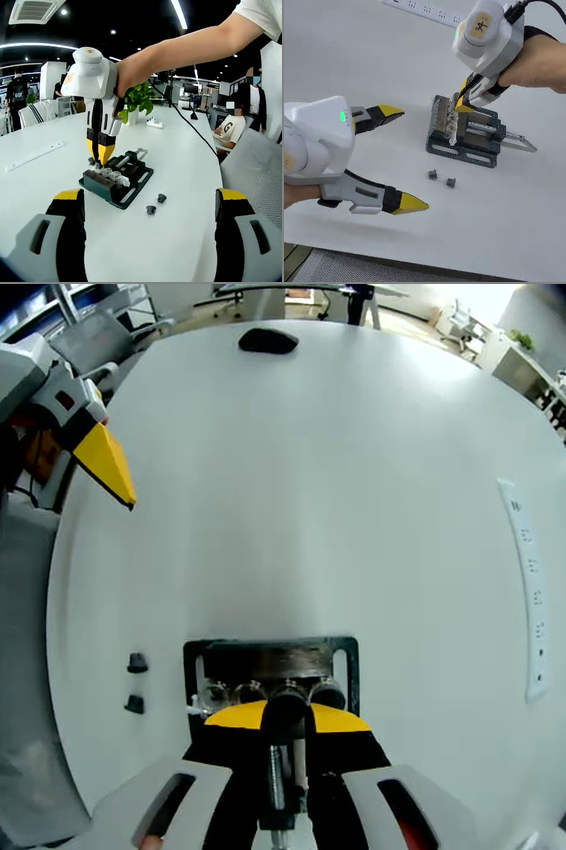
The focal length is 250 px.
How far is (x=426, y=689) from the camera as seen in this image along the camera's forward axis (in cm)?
17.7

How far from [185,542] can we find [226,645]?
104 millimetres

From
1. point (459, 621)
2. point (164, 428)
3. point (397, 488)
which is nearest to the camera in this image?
point (459, 621)

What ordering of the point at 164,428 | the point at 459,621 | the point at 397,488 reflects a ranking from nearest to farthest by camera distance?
the point at 459,621 < the point at 397,488 < the point at 164,428

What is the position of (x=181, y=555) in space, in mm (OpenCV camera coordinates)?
(-87, -11, 205)

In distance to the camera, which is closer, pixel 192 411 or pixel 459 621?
pixel 459 621

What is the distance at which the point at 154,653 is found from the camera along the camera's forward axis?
7.23 inches

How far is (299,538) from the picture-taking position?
0.210 meters

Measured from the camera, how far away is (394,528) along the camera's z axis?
0.214 m

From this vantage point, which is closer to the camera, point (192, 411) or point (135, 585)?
point (135, 585)

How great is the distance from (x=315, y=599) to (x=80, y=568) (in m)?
0.241

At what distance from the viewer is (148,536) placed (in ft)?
0.689

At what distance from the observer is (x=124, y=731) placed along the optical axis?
16.3 cm

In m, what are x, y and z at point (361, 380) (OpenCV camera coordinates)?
(0.110, -0.268, 0.273)

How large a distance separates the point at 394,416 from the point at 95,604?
1.308 ft

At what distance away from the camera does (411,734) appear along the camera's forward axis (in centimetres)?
16.6

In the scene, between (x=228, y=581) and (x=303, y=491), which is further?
(x=303, y=491)

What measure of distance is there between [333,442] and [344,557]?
0.417 ft

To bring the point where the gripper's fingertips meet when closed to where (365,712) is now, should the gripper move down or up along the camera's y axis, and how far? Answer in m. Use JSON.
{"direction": "down", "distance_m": 0.048}

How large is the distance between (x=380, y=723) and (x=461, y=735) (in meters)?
0.108

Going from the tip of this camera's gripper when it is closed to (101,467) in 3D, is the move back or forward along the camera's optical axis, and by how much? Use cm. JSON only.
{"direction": "back", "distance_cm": 3.0}

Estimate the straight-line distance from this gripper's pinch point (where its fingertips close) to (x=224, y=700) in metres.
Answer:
0.041

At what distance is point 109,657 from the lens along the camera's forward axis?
0.594ft

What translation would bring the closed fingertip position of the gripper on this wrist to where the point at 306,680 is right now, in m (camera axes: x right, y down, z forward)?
(0.010, -0.003, 0.018)

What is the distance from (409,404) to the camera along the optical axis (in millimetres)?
265

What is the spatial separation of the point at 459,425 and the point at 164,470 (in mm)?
404

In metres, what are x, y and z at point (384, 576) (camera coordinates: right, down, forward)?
(0.086, 0.008, 0.202)
